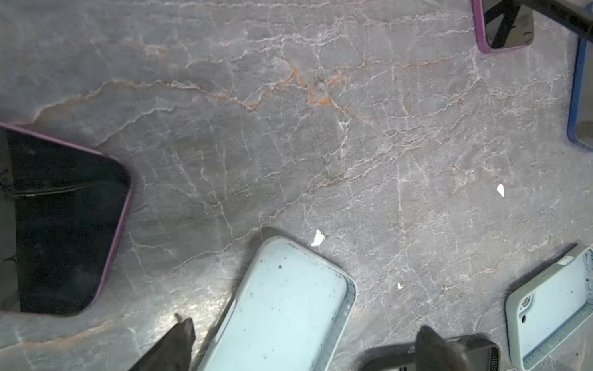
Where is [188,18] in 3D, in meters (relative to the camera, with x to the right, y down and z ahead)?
(-0.057, -0.083, 0.144)

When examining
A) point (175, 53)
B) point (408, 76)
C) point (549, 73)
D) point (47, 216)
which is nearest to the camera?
point (47, 216)

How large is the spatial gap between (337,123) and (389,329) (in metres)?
0.148

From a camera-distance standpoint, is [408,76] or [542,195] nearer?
[408,76]

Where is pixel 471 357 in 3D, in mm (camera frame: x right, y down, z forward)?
(150, 137, 225)

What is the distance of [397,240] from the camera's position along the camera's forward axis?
0.657 feet

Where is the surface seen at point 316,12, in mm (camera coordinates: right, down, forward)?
(13, -103, 170)

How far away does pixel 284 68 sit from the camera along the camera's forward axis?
164 mm

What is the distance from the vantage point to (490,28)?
0.221 m

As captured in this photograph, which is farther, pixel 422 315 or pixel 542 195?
pixel 542 195

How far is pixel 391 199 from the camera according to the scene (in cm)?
19.7

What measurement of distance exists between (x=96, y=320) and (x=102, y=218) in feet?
0.158

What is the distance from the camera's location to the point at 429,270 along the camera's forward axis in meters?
0.213

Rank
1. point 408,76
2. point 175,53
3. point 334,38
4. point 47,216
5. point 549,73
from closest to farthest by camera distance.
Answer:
point 47,216
point 175,53
point 334,38
point 408,76
point 549,73

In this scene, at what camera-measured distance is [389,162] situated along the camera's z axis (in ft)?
0.640

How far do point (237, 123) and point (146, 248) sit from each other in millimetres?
78

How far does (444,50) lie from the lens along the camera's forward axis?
0.211 meters

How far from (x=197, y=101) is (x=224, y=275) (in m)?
0.092

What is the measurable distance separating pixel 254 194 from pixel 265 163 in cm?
1.8

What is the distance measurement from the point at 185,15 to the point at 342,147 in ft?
0.378

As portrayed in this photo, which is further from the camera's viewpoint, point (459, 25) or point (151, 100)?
point (459, 25)

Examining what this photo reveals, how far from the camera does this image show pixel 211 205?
15.1 cm

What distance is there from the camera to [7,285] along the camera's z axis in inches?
4.58
